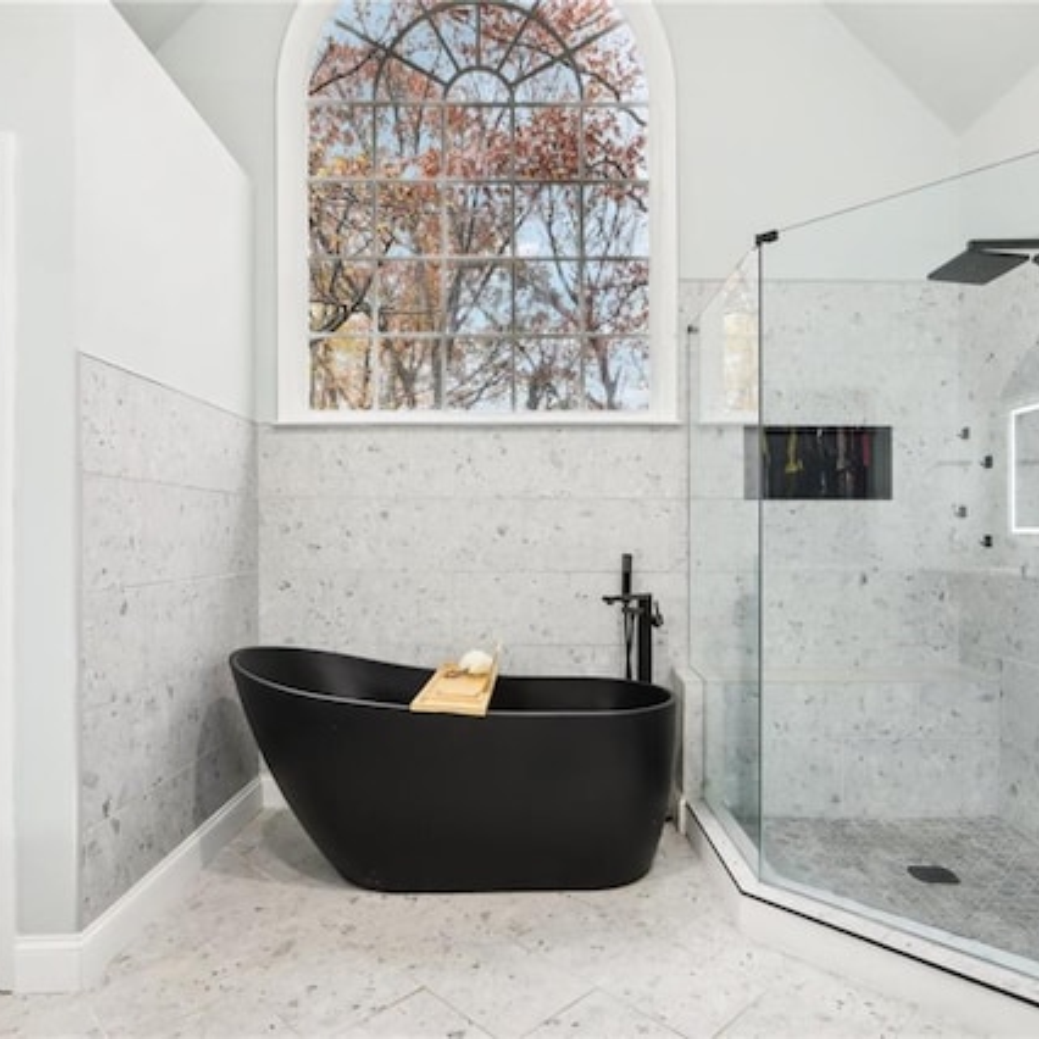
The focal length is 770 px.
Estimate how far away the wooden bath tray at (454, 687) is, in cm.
238.7
